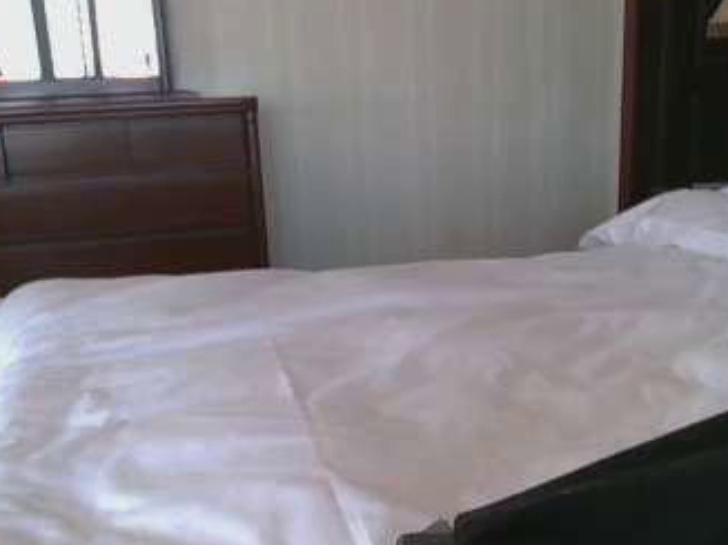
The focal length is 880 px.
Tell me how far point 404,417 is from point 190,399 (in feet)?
0.703

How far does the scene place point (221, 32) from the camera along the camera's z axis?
318.0 centimetres

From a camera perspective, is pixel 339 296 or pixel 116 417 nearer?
pixel 116 417

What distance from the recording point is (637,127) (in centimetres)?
349.8

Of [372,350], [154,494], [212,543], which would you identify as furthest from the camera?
[372,350]

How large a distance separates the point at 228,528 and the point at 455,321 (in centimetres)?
48.5

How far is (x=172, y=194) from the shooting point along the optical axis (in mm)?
2767

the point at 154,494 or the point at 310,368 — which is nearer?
the point at 154,494

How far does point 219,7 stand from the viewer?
10.379ft

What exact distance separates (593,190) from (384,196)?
2.950ft

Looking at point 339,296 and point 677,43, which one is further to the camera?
point 677,43

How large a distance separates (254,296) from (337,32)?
2.282 meters

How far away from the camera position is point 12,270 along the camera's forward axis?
2.684 metres

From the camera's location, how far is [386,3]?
3303 mm

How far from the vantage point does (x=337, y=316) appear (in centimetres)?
108.5

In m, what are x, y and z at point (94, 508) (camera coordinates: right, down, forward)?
(-0.203, 0.178, 0.657)

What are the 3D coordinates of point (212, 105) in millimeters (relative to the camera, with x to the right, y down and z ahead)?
(-462, -506, 2761)

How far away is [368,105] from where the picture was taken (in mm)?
3356

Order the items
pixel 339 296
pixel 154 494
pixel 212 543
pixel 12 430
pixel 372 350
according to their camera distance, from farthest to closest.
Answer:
pixel 339 296 → pixel 372 350 → pixel 12 430 → pixel 154 494 → pixel 212 543

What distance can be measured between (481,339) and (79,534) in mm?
484

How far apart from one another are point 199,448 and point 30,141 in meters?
2.154

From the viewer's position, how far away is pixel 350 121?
3350mm

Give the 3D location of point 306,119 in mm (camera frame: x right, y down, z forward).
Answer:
(-211, -561, 3308)
